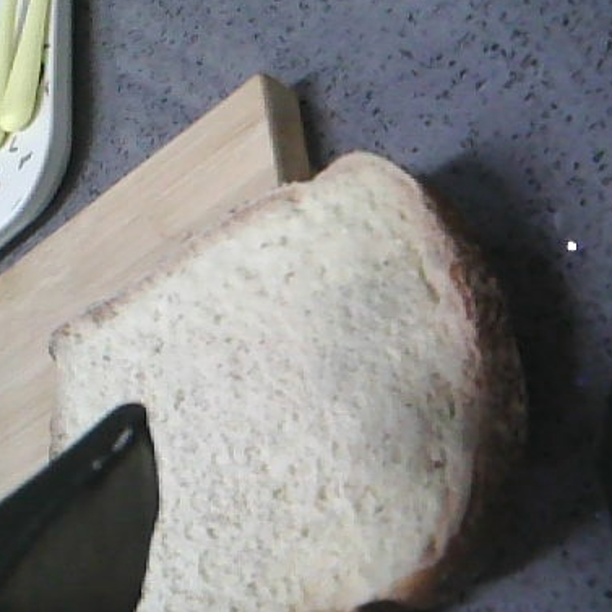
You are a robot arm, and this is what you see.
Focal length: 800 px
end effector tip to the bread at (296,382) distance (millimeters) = 62
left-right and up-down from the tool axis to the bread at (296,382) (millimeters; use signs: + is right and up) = (-20, -21)
